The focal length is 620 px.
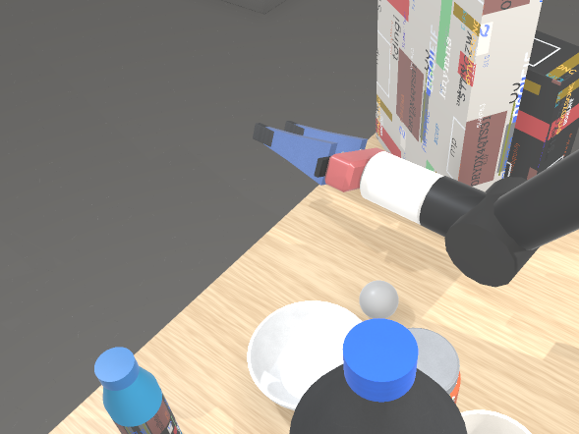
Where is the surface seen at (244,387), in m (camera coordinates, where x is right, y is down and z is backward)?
(-0.044, 0.164, -0.586)

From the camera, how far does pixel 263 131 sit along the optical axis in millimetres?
682

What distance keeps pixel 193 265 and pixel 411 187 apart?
1175 millimetres

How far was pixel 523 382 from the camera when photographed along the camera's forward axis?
564mm

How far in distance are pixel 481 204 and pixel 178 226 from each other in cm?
134.9

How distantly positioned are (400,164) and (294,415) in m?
0.35

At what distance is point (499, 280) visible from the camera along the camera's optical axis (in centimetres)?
54.1

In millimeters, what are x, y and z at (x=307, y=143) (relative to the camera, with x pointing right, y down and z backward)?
(18, -76, -645)

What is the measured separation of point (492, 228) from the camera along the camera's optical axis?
518 mm

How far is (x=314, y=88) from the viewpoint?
7.357 feet

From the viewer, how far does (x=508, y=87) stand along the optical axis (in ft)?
1.86

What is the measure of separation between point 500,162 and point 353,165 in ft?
0.52

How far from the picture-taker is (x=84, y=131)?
2.19 metres

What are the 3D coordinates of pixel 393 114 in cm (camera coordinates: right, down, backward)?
(12.7, -12.5, -75.4)

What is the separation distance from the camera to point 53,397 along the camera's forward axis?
4.695ft

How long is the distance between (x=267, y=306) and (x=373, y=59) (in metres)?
1.86

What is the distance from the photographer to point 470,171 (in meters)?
0.63
